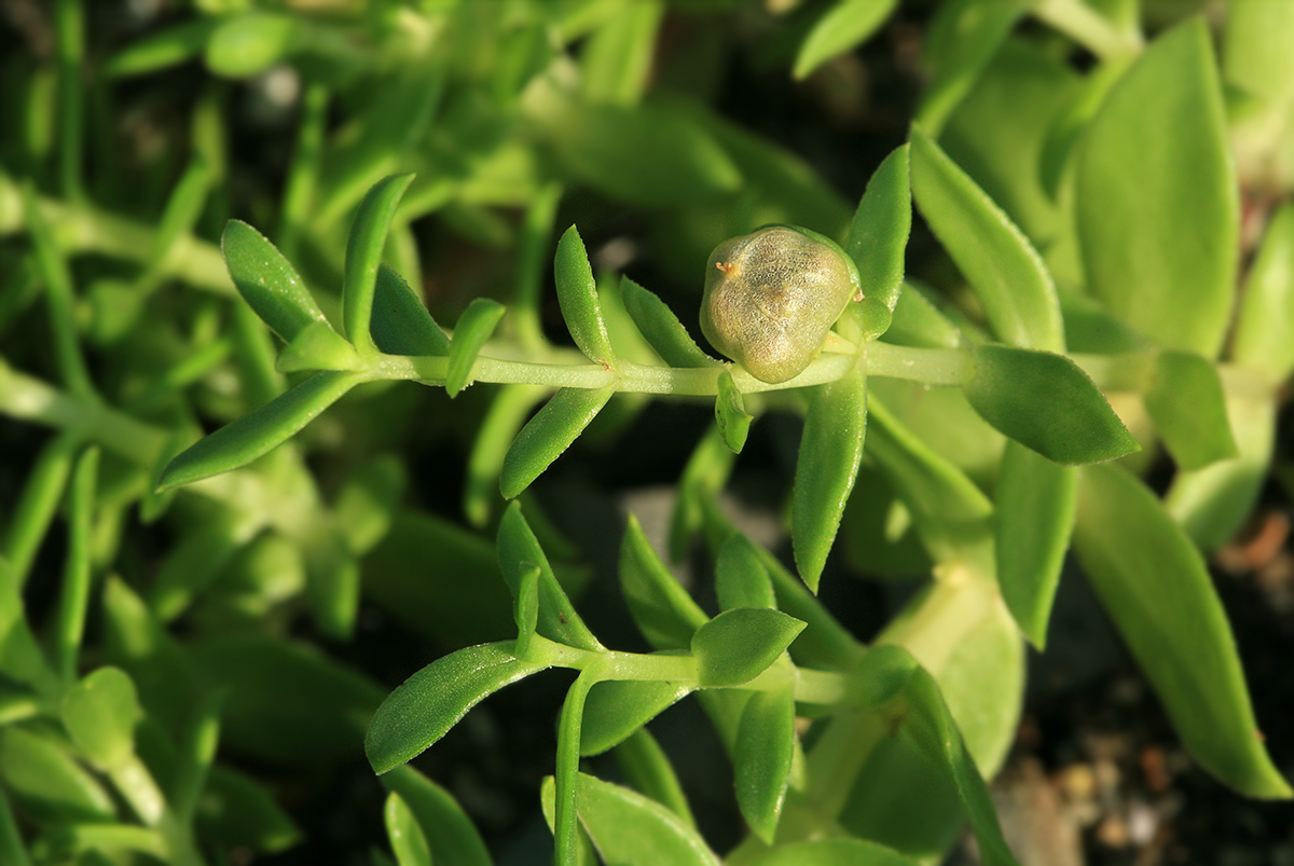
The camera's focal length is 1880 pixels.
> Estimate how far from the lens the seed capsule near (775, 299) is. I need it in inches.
around 3.8 inches
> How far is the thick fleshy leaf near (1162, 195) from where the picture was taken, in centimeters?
around 12.6 centimeters
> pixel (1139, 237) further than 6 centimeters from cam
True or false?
true
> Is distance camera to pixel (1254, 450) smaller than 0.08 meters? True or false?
false
